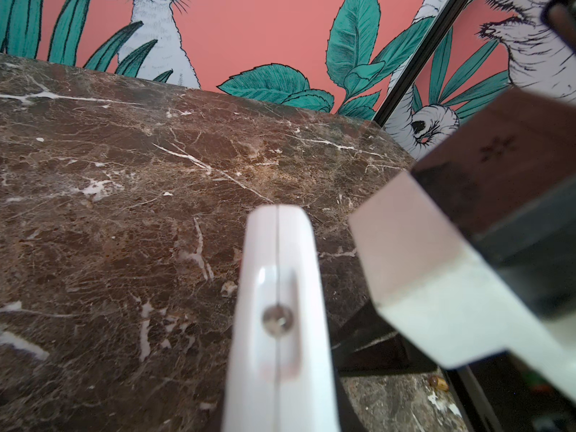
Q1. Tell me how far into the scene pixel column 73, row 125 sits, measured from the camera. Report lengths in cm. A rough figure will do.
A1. 27 cm

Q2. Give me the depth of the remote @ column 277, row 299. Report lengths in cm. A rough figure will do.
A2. 7 cm

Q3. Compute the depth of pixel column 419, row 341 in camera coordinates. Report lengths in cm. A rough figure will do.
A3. 6 cm

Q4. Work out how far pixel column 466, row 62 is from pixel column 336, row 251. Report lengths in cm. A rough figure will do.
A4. 65 cm

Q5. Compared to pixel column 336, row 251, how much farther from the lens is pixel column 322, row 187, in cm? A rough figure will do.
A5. 9 cm

